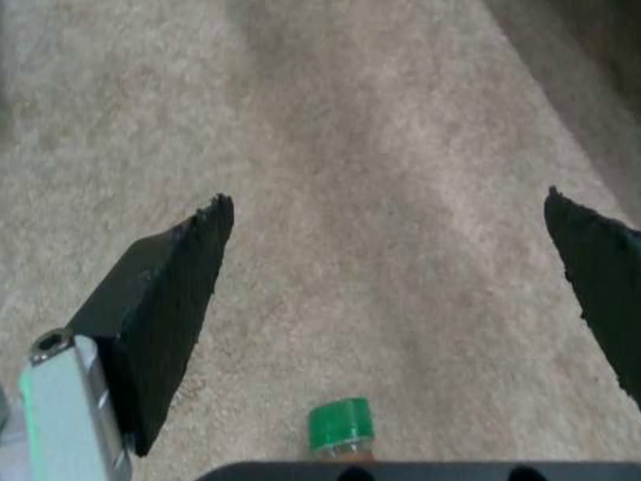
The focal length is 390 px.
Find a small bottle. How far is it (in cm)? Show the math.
Pixel: (340, 425)
Edges: (308, 429), (373, 429)
Span in the image = 373 − 308 = 65 px
Actual span ≈ 3.8 cm
Distance from the camera = focal length × actual span ÷ span in the image = 390 × 3.8 ÷ 65 = 22.8 cm
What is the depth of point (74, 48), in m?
0.31
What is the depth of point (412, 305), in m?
0.32
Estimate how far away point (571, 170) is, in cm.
43.3
